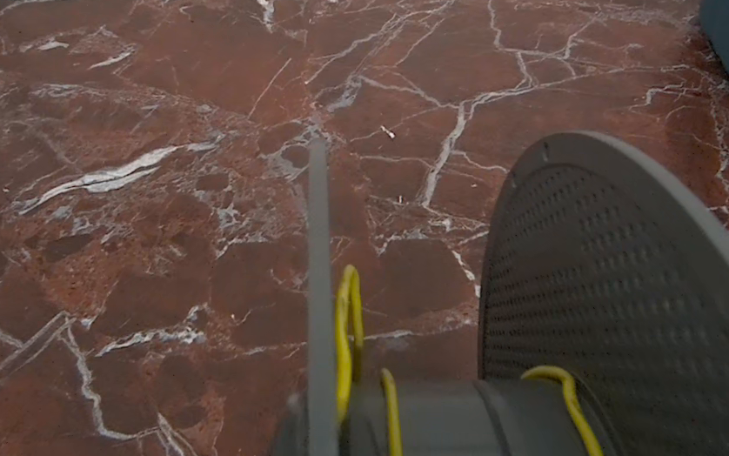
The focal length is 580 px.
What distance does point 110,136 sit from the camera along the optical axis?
0.381 meters

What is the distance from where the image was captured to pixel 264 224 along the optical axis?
34.0cm

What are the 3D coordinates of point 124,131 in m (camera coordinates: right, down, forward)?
(-0.163, -0.061, 0.383)

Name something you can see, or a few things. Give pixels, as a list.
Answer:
- grey spool [624,320]

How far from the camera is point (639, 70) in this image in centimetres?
38.8

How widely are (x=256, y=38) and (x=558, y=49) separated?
22.0cm

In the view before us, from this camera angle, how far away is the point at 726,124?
0.361m

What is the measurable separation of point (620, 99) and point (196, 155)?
0.895 feet

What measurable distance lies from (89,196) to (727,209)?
0.366 m

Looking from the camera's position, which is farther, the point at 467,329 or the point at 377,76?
the point at 377,76

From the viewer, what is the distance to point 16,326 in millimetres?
314

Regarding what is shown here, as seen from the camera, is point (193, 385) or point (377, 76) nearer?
point (193, 385)

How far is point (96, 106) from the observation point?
0.397 metres

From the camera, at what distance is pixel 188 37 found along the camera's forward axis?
431 millimetres

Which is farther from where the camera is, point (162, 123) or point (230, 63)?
point (230, 63)

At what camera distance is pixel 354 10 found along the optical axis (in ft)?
1.440

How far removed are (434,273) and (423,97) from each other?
0.122 metres

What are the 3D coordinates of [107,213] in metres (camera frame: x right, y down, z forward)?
(-0.156, -0.009, 0.349)
